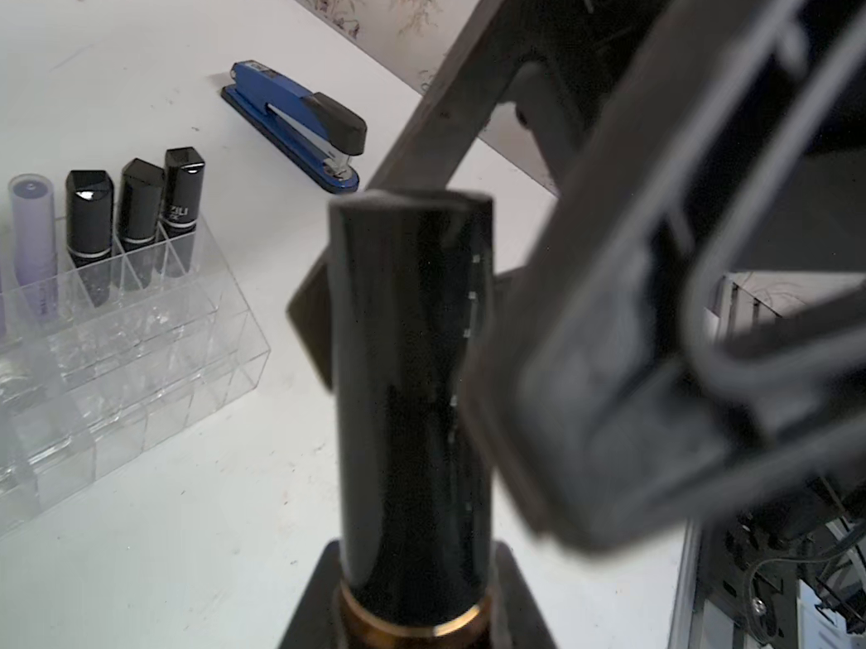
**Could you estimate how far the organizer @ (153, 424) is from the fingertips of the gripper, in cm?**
The organizer @ (153, 424) is 25.3 cm away.

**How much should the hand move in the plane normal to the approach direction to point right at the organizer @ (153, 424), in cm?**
The alignment correction needed for the organizer @ (153, 424) in the gripper's frame is 14.4 cm to the left and 12.5 cm down.

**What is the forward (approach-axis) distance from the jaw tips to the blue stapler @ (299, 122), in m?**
About 0.429 m, forward only.

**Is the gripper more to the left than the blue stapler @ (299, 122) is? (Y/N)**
N

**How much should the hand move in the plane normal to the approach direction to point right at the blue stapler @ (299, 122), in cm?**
Move 10.8 cm to the left and 4.1 cm down.

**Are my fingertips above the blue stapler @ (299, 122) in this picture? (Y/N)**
N.

